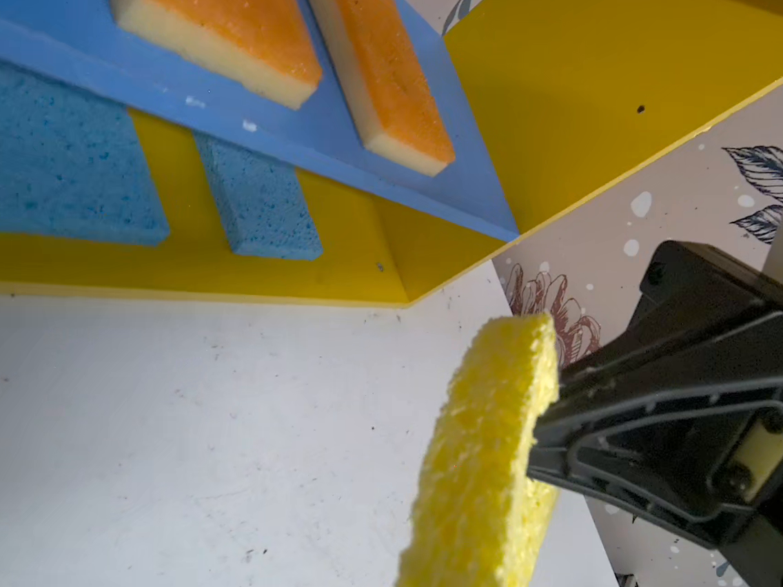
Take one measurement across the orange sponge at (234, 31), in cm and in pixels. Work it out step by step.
Physical size ~ 6.9 cm
Edge pixels: (127, 31), (307, 31)
Size in pixels = 307 - 127 = 180 px
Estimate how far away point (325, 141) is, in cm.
21.7
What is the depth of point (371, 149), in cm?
24.5
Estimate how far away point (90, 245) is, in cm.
24.2
